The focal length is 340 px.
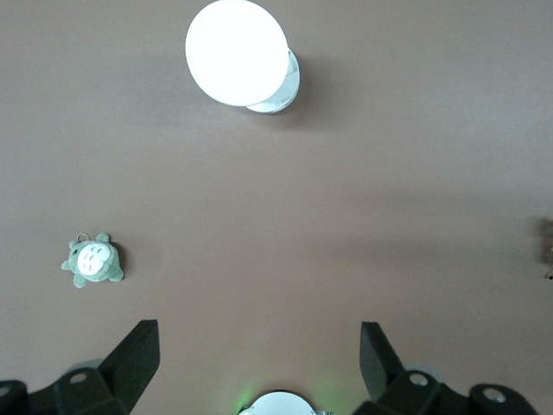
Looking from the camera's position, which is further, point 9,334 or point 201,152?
point 9,334

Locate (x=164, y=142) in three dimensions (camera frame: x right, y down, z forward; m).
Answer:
(-0.208, -0.119, 0.638)

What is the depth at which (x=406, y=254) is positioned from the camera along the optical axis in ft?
2.11

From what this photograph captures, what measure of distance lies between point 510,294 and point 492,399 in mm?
682

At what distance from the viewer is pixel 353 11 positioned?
1.869ft

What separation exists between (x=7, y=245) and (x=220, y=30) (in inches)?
25.53

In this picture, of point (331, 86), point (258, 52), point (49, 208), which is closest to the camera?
point (258, 52)

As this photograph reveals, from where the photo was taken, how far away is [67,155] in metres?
0.66

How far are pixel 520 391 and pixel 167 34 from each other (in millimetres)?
966

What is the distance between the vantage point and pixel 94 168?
0.66 meters

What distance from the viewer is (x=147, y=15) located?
0.60 m

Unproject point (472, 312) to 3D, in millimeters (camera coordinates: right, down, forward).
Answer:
(383, 206, 655)

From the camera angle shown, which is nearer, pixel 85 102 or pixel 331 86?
pixel 331 86

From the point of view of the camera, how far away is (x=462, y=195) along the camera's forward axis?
2.013ft

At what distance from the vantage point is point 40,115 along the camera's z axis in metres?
0.65

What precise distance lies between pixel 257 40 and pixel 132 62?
339 millimetres

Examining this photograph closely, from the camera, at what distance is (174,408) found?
0.75 m

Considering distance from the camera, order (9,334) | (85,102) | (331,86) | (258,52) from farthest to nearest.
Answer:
1. (9,334)
2. (85,102)
3. (331,86)
4. (258,52)

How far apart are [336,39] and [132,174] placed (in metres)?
0.44

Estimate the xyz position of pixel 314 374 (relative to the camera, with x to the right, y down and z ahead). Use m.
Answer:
(0.080, 0.351, 0.709)

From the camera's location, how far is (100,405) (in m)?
0.09

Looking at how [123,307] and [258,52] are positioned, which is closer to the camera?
[258,52]

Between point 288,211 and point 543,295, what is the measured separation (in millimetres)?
513
